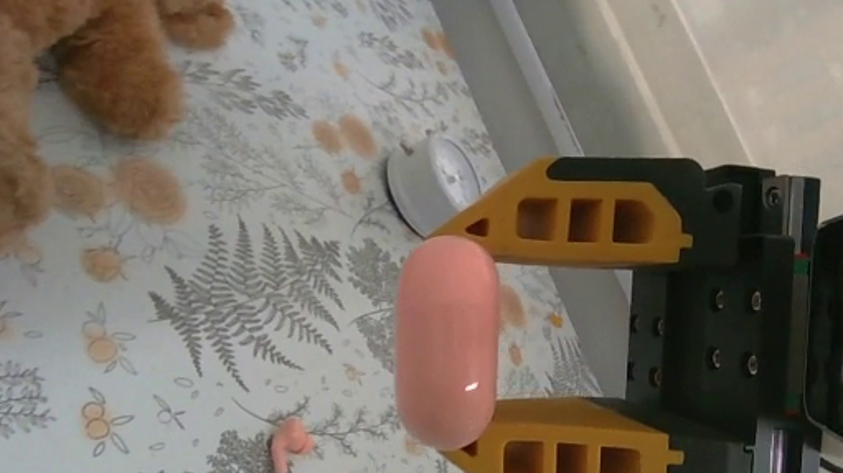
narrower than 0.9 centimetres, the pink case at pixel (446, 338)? No
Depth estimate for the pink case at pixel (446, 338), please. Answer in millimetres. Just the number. 123
